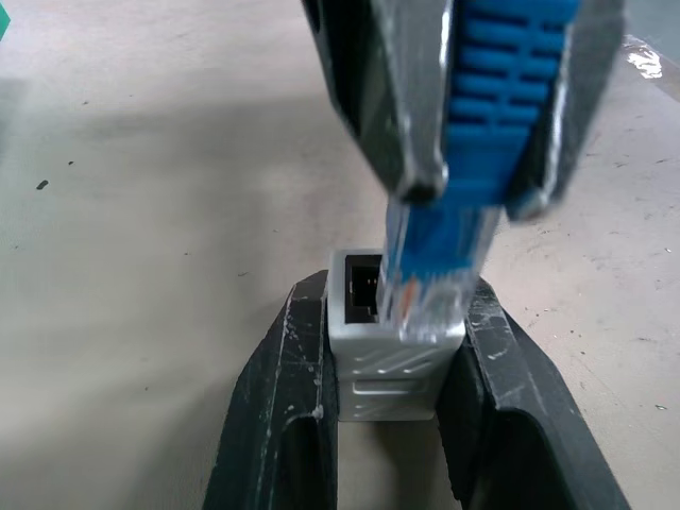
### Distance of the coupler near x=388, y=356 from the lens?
2.7 inches

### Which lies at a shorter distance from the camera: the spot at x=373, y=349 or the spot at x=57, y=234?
the spot at x=373, y=349

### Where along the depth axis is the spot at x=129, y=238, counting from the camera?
4.5 inches

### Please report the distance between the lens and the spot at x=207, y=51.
7.3 inches

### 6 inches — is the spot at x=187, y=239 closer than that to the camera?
yep

